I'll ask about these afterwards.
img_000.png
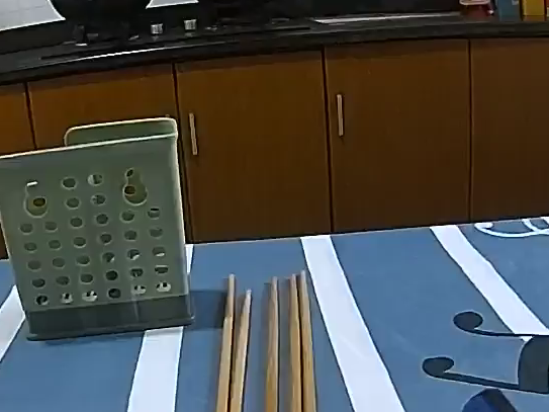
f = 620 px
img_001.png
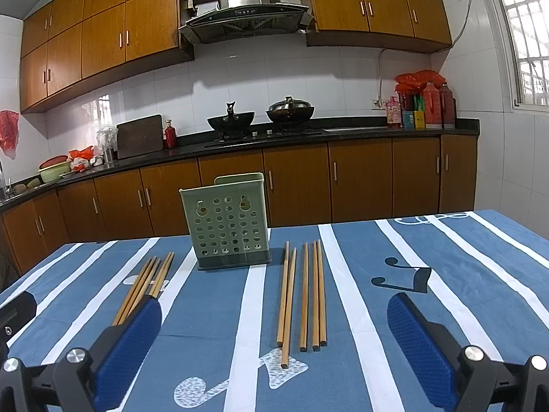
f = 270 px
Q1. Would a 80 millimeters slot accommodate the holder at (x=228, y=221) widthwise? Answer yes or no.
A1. no

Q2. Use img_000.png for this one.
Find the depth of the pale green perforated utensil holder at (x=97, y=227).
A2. 429 millimeters

